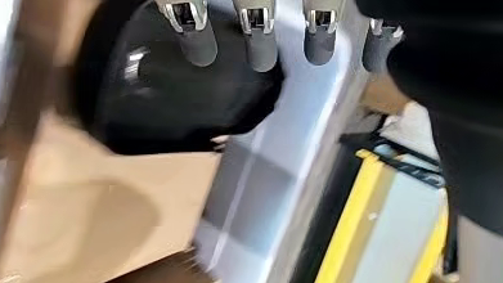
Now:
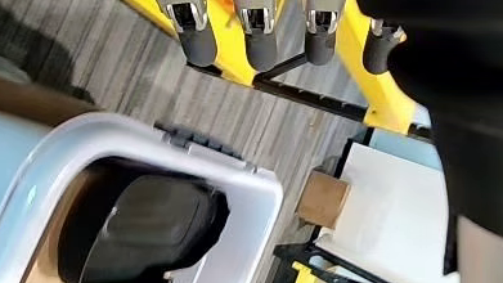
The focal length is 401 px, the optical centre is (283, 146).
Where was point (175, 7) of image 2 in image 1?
on the gripper
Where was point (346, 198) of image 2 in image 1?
hidden
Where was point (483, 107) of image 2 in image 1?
on the gripper
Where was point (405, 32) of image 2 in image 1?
on the gripper
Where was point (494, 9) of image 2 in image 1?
on the gripper
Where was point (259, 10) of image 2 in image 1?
on the gripper
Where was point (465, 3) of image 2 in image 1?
on the gripper
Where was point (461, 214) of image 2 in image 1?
on the gripper
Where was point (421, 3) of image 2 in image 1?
on the gripper
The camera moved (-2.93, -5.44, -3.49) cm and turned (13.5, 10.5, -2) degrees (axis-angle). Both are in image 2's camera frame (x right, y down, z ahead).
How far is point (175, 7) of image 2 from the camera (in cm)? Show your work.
In image 1: it moves with the camera, so can't triangulate
Depth ≈ 13.6 cm
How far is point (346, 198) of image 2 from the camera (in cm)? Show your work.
In image 1: hidden, so can't triangulate
Depth ≈ 129.7 cm
